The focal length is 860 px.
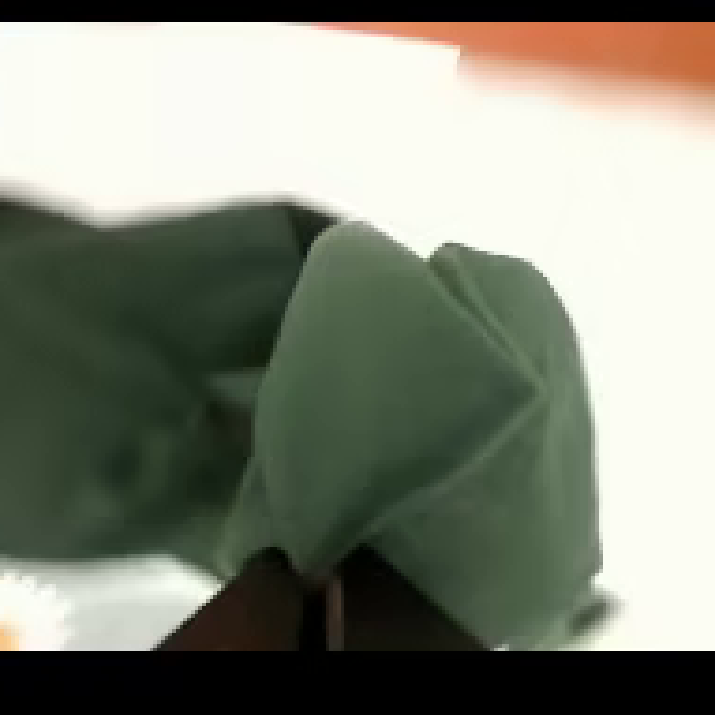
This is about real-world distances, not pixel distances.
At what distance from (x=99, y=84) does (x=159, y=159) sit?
11.4cm

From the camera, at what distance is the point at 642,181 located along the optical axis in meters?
0.584

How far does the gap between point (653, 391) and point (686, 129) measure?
0.180 meters

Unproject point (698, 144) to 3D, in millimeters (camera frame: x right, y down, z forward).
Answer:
(220, -138, 578)

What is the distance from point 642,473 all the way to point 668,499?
21 mm

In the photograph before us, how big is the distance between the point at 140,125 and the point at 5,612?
16.38 inches

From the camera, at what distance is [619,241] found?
578 mm

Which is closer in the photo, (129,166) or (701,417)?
(701,417)

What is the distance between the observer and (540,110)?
0.624 metres

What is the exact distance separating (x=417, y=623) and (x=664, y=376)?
448mm

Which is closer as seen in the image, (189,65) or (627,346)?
(627,346)

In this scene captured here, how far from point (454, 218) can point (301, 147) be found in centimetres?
14.5

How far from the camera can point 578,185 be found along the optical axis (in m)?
0.598

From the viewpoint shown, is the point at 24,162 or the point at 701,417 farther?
the point at 24,162

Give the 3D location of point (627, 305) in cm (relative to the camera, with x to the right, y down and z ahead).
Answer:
(17.4, -3.4, 56.7)

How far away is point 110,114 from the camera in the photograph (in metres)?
0.751

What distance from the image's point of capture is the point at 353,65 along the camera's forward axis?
2.266 feet

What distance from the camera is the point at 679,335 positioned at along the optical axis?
55.2 cm

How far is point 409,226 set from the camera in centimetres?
62.8

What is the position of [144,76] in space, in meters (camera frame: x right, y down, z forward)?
(-0.188, -0.248, 0.756)

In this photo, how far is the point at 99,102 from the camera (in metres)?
0.760
